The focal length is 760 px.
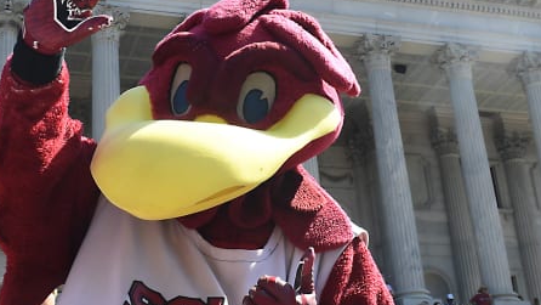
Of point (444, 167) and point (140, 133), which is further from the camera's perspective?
point (444, 167)

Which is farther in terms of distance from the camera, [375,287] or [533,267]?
[533,267]

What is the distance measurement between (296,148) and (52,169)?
29.9 inches

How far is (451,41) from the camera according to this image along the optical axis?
27.2 m

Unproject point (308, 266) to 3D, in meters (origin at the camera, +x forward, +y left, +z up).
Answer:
(2.13, -0.11, -0.32)

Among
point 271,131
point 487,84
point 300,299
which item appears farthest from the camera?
point 487,84

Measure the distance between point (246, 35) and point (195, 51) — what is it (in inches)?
7.2

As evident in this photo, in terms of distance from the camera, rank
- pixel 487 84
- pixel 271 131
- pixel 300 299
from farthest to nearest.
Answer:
1. pixel 487 84
2. pixel 271 131
3. pixel 300 299

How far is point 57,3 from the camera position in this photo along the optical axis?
216 cm

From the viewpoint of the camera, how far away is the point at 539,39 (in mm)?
28348

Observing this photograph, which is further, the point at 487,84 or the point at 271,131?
the point at 487,84

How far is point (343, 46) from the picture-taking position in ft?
87.7

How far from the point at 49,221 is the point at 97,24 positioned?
666mm

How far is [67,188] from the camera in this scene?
2427 mm

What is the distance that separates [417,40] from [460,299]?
11.4 meters

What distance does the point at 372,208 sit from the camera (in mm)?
32472

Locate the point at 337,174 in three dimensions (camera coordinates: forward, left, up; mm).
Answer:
(32893, -2871, -938)

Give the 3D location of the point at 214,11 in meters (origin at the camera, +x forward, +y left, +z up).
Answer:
(2.60, 0.19, 0.48)

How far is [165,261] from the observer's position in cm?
234

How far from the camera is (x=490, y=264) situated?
24.6 m

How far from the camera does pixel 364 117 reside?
32448mm

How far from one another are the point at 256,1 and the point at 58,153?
872mm

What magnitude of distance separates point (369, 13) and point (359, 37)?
3.06 ft
